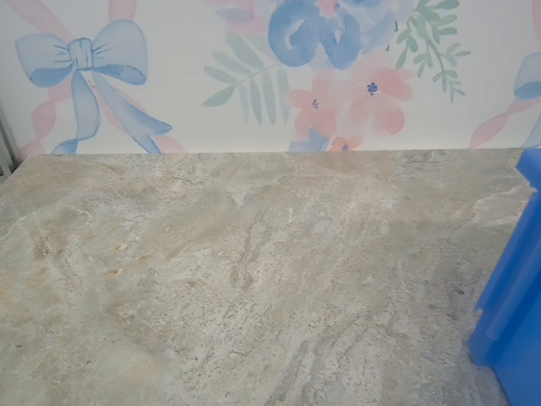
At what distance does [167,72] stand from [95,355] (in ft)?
1.016

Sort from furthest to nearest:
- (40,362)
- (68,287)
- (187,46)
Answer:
(187,46), (68,287), (40,362)

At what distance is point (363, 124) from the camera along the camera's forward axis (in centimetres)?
47.7

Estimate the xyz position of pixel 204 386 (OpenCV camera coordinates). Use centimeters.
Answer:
(-3.9, 10.0, 20.3)

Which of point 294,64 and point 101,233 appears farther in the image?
point 294,64

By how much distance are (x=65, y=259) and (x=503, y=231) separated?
14.66 inches

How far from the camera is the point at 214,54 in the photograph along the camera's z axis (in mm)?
426

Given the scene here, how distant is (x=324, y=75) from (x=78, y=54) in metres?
0.274

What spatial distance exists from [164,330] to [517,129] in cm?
48.8

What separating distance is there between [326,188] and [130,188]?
0.201m

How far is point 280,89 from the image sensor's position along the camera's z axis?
17.68 inches

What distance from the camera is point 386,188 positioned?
38.7cm

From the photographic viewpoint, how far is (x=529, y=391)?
186mm

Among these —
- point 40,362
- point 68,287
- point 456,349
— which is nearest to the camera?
point 40,362

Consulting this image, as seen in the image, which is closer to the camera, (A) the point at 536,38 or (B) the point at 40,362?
(B) the point at 40,362

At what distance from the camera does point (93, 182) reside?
1.253 feet

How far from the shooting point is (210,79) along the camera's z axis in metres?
0.437

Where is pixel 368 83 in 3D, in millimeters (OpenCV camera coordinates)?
(112, -126, 456)

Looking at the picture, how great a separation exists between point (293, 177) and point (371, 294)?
0.168 m

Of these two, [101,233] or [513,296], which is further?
[101,233]

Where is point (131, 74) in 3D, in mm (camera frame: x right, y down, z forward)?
(-159, -133, 426)

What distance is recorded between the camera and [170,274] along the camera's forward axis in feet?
0.910

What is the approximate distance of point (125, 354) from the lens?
218mm
